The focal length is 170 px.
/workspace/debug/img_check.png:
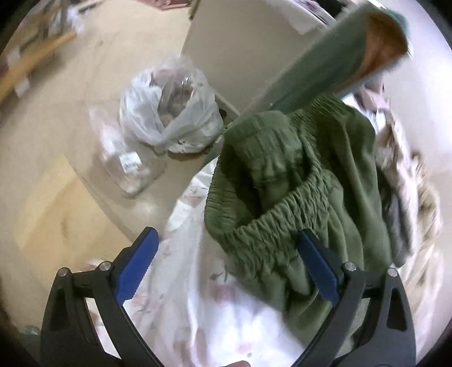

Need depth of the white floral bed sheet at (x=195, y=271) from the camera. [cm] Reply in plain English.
Seen from the camera, the white floral bed sheet at (x=195, y=271) lies at a depth of 14.0cm.

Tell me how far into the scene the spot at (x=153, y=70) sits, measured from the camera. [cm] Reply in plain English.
The spot at (x=153, y=70) appears at a camera distance of 54.4cm.

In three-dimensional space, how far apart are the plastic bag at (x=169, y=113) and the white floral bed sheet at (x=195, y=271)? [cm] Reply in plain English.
The plastic bag at (x=169, y=113) and the white floral bed sheet at (x=195, y=271) sit about 46.7cm from each other.

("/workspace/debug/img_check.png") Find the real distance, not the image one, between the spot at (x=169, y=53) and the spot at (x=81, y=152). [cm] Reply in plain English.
Going straight from the spot at (x=169, y=53) to the spot at (x=81, y=152) covers 67.0cm.

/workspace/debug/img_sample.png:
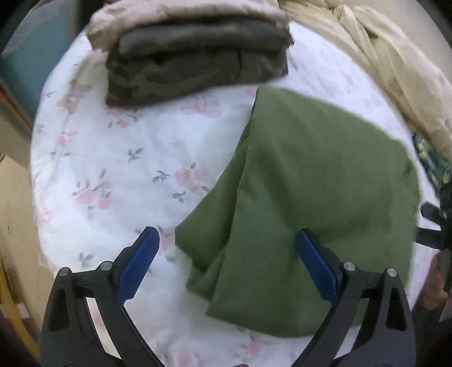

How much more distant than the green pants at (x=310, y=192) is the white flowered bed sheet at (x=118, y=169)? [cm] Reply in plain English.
Seen from the camera, the white flowered bed sheet at (x=118, y=169) lies further off than the green pants at (x=310, y=192) by about 4.1cm.

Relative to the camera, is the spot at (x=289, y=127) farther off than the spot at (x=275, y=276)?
Yes.

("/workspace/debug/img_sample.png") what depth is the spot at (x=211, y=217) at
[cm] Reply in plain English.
The camera is separated from the spot at (x=211, y=217) by 12.3cm.

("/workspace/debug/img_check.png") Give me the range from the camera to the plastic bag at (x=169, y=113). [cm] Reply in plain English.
The distance from the camera to the plastic bag at (x=169, y=113) is 47.9cm.

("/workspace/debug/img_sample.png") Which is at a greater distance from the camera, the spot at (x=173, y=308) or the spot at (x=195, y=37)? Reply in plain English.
Of the spot at (x=173, y=308) and the spot at (x=195, y=37), the one sitting further away is the spot at (x=195, y=37).

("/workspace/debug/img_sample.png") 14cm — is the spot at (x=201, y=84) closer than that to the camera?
No.

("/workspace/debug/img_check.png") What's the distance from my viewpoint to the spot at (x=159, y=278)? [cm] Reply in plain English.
The spot at (x=159, y=278) lies at roughly 15.6cm from the camera.

